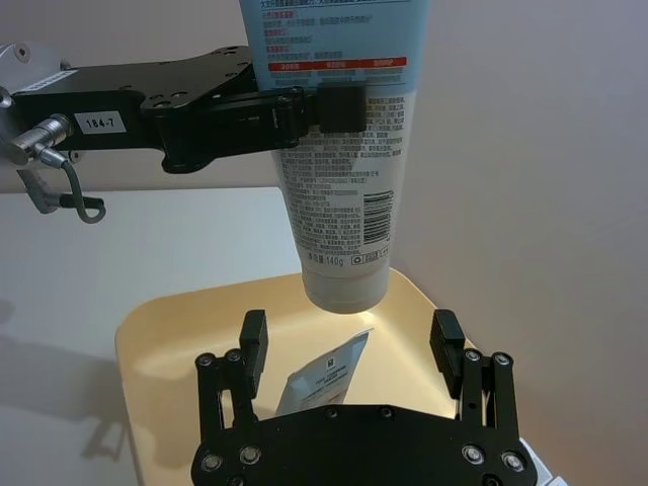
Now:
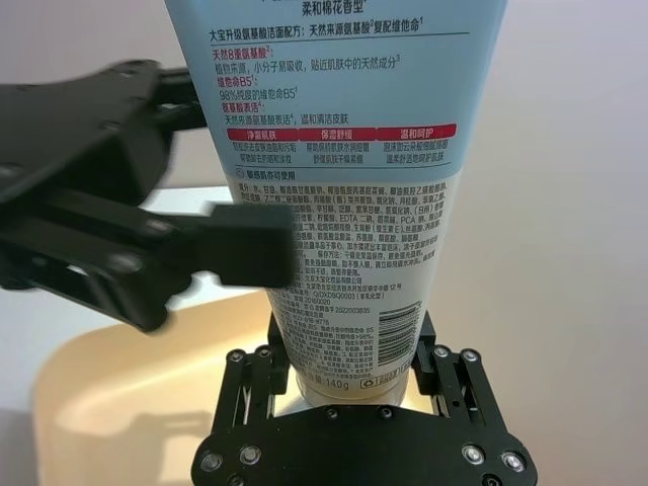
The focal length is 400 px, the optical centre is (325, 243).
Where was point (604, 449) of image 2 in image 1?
[631, 413]
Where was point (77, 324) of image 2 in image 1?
[142, 298]
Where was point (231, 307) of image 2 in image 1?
[277, 285]
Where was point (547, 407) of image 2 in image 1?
[574, 377]
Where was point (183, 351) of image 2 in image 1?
[234, 324]
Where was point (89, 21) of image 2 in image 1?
[156, 38]
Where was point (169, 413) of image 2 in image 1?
hidden
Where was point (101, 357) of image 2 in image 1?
[166, 323]
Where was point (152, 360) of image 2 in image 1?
[207, 330]
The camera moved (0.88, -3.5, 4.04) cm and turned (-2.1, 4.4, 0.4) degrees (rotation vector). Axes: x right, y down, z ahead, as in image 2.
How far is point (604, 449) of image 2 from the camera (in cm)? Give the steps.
Match in image 1: (631, 413)
Lens distortion: small
Without the rotation = (631, 413) rotated by (2.1, -4.4, -0.4) degrees = (582, 386)
Shift in y = 386 - 449 = -63 px
Pixels from centre = 386 - 243 = 143 px
Depth = (focal length × move down - pixels from centre × move ahead) / shift = (400 × (-3.5) - 143 × 4.04) / (-63) = (-1400 - 577.72) / (-63) = -1977.72 / (-63) = 31.4 cm
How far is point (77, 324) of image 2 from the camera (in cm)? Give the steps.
Match in image 1: (142, 298)
Lens distortion: small
Without the rotation = (142, 298) rotated by (2.1, -4.4, -0.4) degrees = (105, 286)
Shift in y = 286 - 324 = -38 px
Pixels from centre = 286 - 243 = 43 px
Depth = (focal length × move down - pixels from centre × move ahead) / shift = (400 × (-3.5) - 43 × 4.04) / (-38) = (-1400 - 173.72) / (-38) = -1573.72 / (-38) = 41.4 cm
